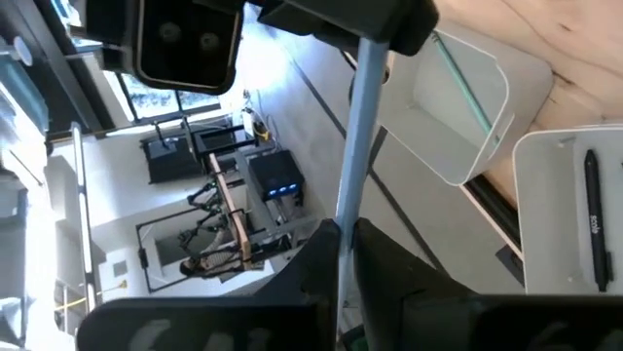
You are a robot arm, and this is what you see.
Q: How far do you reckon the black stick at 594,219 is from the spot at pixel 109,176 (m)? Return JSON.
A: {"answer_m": 4.6}
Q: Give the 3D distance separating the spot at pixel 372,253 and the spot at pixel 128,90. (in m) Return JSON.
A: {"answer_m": 4.8}
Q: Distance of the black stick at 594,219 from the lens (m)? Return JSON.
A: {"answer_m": 0.3}
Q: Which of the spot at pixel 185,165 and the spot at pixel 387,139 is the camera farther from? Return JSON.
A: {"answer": "spot at pixel 185,165"}
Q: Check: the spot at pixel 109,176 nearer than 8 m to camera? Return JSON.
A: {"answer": true}
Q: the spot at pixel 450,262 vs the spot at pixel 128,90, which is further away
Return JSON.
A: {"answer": "spot at pixel 128,90"}
